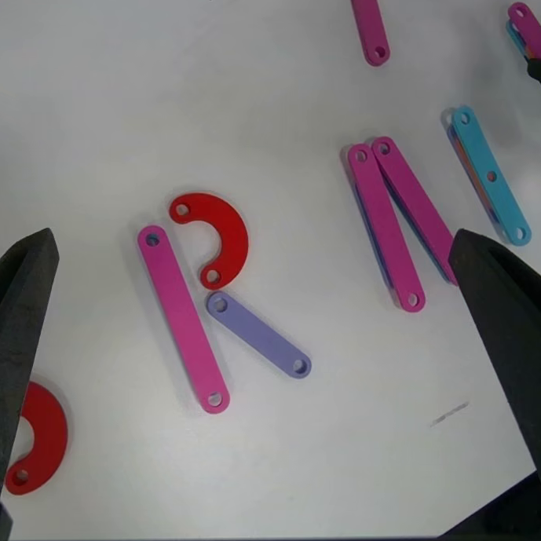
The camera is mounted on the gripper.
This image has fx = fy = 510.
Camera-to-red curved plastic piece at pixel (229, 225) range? 35.4 cm
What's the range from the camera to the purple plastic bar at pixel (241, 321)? 34.9 cm
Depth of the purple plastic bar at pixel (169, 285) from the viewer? 33.6 cm
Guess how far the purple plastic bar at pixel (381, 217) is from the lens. 37.0 cm
